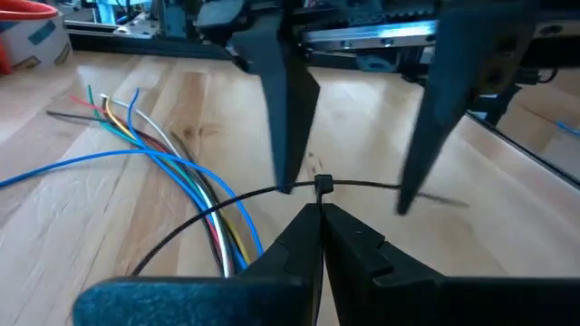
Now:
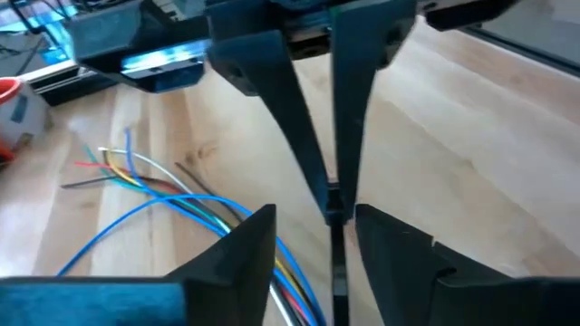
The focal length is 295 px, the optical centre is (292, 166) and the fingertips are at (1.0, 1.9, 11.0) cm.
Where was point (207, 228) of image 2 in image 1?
[183, 191]
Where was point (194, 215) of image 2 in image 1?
[176, 176]
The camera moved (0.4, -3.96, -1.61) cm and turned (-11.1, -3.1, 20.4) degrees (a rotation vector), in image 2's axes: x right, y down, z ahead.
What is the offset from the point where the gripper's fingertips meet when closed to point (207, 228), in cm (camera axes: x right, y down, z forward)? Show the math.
In image 1: (183, 191)
Lens distortion: small
With the camera's turn undone = (183, 191) rotated by (11.1, 3.1, -20.4) degrees = (207, 168)
Disparity in y = 168 - 228 = -60 px
Pixels from centre = 168 - 166 = 2 px
Depth = (focal length * move down - pixels from centre * move ahead) / disparity = (295 * (-3.96) - 2 * (-1.61)) / (-60) = (-1168.2 - (-3.22)) / (-60) = -1164.98 / (-60) = 19.4 cm
Right of the camera = (x - centre x) * depth / focal length = (207 - 292) * 19.4 / 295 = -5.6 cm
Down from the camera = (y - centre y) * depth / focal length = (228 - 166) * 19.4 / 295 = 4.1 cm
Offset = (right, down, depth) - fingertips = (-5.6, 4.1, 19.4) - (1.0, 1.9, 11.0) = (-6.6, 2.2, 8.4) cm
Between the fingers? no
